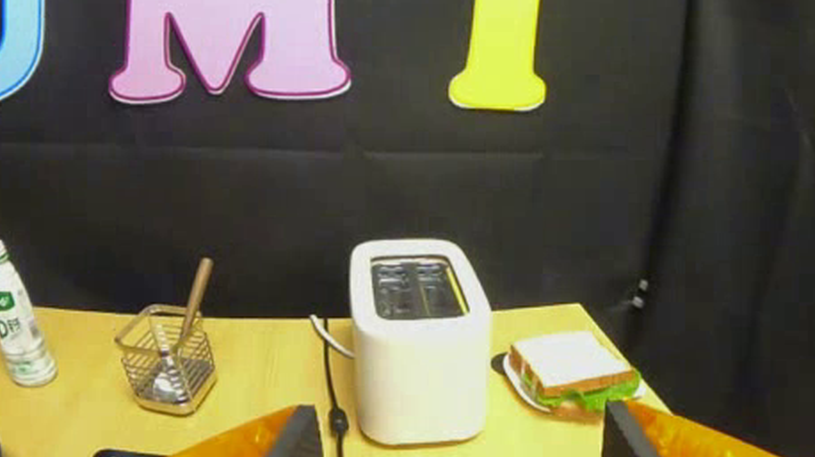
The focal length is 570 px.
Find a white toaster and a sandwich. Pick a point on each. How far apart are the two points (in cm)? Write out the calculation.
White toaster: pixel (413, 290), depth: about 54.6 cm
Sandwich: pixel (572, 374), depth: about 54.4 cm
Difference in the image plane: about 19.2 cm
Depth difference = 54.6 - 54.4 = 0.2 cm
Total distance = sqrt(difference in the image plane^2 + depth difference^2) = sqrt(19.2^2 + 0.2^2) = 19.2 cm
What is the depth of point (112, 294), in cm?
81.8
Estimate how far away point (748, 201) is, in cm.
87.8
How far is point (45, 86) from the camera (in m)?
0.712
